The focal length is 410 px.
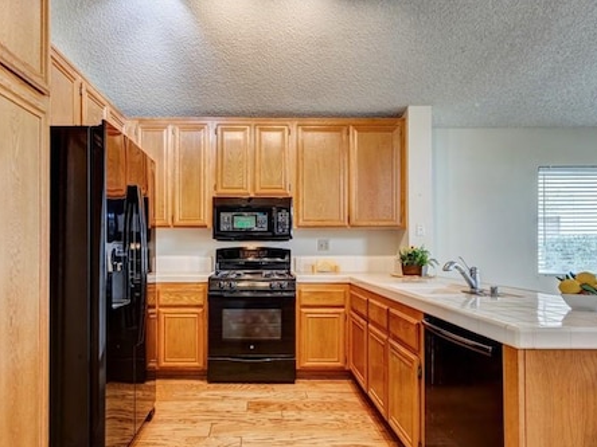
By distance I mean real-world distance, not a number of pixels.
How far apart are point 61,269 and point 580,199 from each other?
16.6 feet

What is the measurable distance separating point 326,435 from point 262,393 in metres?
0.86

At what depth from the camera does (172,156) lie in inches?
151

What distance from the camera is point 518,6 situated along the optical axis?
112 inches

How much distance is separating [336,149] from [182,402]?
262 centimetres

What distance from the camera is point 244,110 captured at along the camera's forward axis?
3.88 metres

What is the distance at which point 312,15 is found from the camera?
9.20ft

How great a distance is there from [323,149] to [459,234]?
1757 mm

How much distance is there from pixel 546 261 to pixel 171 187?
4019mm

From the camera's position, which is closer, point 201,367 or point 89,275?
point 89,275

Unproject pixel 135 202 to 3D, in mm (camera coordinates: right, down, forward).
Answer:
(-911, -118, 2204)

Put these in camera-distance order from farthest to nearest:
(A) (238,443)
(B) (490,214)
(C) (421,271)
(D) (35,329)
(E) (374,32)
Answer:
(B) (490,214) → (C) (421,271) → (E) (374,32) → (A) (238,443) → (D) (35,329)

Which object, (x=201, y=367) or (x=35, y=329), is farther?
(x=201, y=367)

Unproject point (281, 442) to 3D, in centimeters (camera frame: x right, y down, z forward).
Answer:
(-10, 132, 238)

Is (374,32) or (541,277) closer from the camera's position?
(374,32)

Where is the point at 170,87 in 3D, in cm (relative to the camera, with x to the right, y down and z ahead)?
(-110, -115, 344)

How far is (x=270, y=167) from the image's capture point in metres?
3.91

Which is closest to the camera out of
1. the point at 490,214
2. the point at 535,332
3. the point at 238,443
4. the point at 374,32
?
the point at 535,332

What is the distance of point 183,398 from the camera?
307cm

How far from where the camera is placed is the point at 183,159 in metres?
3.85

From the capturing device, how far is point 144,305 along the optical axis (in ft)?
7.83

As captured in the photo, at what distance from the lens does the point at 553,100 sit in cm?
403

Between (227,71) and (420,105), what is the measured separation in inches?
70.3
